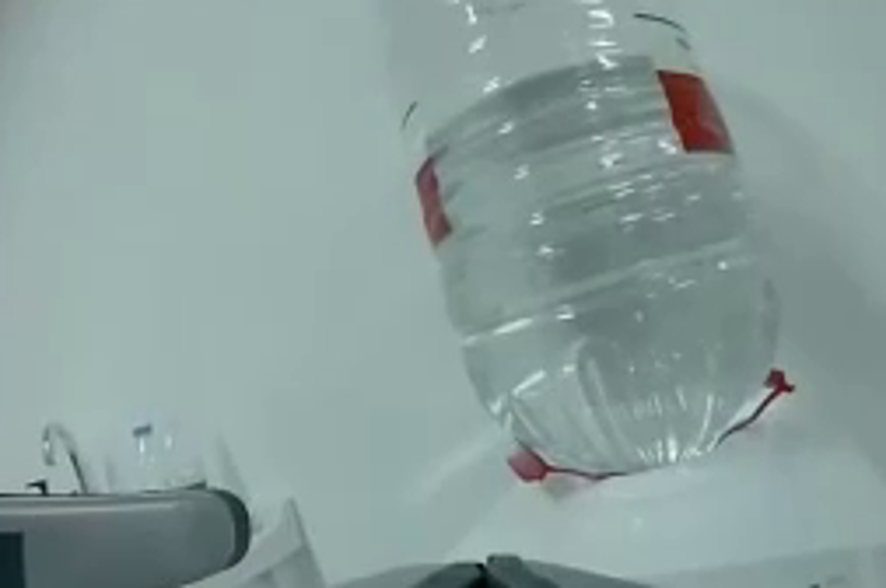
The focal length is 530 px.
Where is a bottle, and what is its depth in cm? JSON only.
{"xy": [611, 306], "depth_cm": 30.1}
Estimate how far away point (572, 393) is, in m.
0.320
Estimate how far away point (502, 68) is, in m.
0.320
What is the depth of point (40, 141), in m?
1.005
